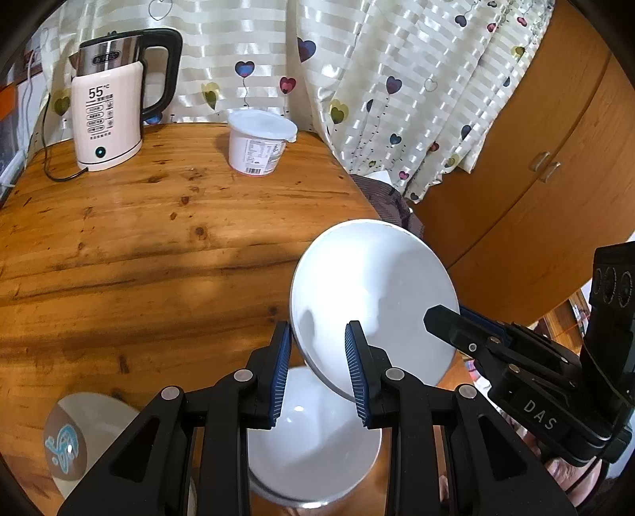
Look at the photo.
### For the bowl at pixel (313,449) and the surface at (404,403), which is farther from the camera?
The bowl at pixel (313,449).

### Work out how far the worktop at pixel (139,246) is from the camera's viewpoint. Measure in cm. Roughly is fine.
24 cm.

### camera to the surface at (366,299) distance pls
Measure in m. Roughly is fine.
0.17 m.

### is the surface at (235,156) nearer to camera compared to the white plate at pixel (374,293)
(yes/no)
No.

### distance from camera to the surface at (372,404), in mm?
67 mm.

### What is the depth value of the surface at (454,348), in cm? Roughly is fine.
13 cm.

